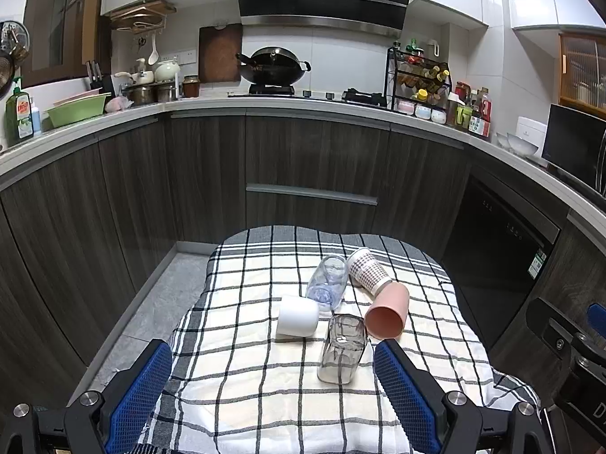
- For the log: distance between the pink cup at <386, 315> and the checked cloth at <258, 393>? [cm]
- Approximately 25.9 centimetres.
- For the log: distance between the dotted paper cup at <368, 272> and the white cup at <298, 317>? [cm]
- Approximately 20.2 centimetres.
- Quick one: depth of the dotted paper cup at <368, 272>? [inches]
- Close to 21.2 inches.
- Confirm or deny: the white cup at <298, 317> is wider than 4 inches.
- no
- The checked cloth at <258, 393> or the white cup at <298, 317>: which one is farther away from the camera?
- The white cup is farther.
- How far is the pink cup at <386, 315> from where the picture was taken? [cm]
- It's 45.8 centimetres away.
